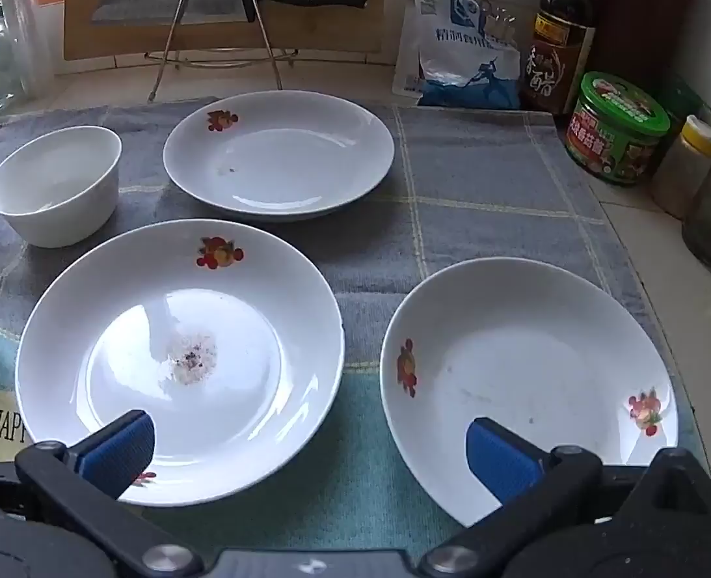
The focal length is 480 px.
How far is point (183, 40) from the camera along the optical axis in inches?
17.46

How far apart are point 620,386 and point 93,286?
33.5 centimetres

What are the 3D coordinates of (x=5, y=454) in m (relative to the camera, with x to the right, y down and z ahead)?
(-0.198, 0.094, 0.211)

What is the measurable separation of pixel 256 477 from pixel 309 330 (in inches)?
3.72

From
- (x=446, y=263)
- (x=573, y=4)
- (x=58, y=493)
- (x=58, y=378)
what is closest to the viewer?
(x=58, y=493)

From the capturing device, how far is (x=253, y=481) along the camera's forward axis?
0.193m

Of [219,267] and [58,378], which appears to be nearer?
[58,378]

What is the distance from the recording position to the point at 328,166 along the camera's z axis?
39.2 centimetres

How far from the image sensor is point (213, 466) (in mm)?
219

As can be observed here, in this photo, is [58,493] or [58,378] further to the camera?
[58,378]

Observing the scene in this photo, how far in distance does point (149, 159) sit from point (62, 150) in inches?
3.27

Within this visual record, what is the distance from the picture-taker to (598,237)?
37.6 cm

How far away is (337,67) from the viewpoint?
55.4 centimetres

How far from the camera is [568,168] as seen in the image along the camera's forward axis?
1.461 feet

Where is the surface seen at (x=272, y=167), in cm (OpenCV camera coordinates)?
(-6.7, -10.1, 38.9)

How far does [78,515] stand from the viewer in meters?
0.058

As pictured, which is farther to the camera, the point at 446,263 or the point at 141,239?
the point at 446,263

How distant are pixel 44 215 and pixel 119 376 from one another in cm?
12.4

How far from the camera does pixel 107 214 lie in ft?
1.063

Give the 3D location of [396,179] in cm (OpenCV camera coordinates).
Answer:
(3.5, -9.1, 39.9)

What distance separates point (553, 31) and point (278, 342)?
42.7cm

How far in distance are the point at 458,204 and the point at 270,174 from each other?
153mm

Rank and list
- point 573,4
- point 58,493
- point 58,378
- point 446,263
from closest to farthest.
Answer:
point 58,493, point 58,378, point 446,263, point 573,4
